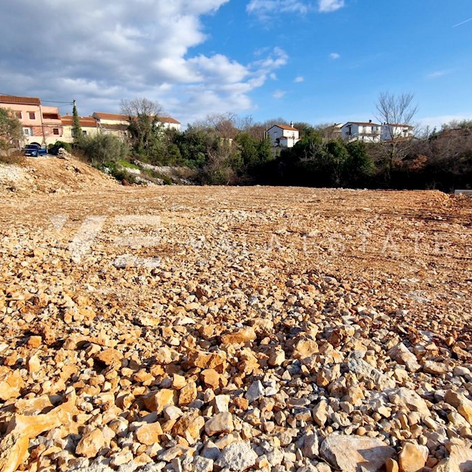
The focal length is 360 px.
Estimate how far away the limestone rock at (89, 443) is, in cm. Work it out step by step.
Edge pixels: (75, 454), (102, 430)
True span ~ 19.7 cm
Span in the image = sqrt((102 - 75)**2 + (454 - 430)**2) = 36 px
Distance from the camera = focal length * true span / span in the image = 360 * 19.7 / 36 = 197.0 cm
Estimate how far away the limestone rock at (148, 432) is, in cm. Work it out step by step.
Edge pixels: (135, 433), (162, 433)
True span ~ 16.1 cm
Span in the image = 162 - 135 = 27 px
Distance from the camera = focal length * true span / span in the image = 360 * 16.1 / 27 = 214.7 cm
